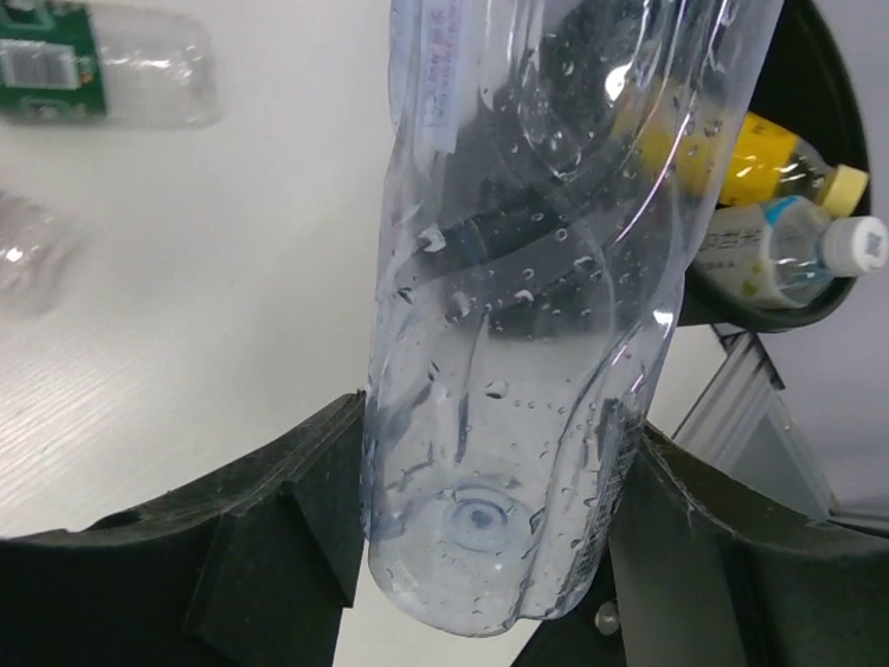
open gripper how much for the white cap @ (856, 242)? Something like 3.2 cm.
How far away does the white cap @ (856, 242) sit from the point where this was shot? The camera is 29.8 cm from the white cap @ (856, 242).
